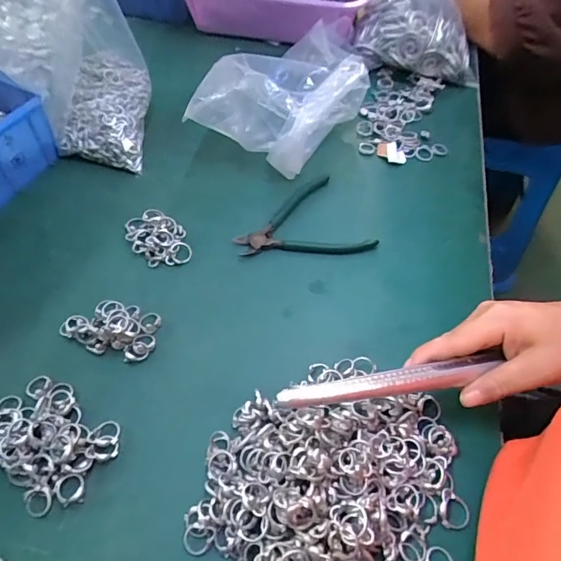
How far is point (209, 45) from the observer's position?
717 millimetres

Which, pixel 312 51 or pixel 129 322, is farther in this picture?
pixel 312 51

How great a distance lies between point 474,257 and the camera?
473 mm

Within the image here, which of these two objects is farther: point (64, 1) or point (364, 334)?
point (64, 1)

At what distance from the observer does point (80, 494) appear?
1.111 feet

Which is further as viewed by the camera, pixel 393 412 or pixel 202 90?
pixel 202 90

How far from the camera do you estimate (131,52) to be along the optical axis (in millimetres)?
584

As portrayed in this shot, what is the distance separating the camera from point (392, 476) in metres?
0.338

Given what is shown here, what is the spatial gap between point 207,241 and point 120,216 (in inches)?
4.48

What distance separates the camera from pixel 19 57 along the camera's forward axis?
2.261 feet

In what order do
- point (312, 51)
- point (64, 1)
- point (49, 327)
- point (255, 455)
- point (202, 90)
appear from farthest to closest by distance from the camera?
point (64, 1) → point (312, 51) → point (202, 90) → point (49, 327) → point (255, 455)

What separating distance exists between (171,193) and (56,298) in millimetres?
181

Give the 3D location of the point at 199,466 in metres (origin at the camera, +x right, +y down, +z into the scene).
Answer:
(-0.066, 0.153, 0.368)

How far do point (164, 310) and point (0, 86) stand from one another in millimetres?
351

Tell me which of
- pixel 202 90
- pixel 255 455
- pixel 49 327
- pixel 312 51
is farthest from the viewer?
pixel 312 51

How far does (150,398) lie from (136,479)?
64 millimetres

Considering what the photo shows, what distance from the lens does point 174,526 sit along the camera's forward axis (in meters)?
0.346

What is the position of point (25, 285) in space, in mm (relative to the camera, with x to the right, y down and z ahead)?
(-267, 5, 467)

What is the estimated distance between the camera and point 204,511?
0.328 metres

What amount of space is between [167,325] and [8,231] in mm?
238

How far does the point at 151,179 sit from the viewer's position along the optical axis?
0.549 metres

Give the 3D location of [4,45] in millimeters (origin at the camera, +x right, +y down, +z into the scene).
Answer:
(-418, -356, 678)

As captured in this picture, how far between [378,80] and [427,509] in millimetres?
534
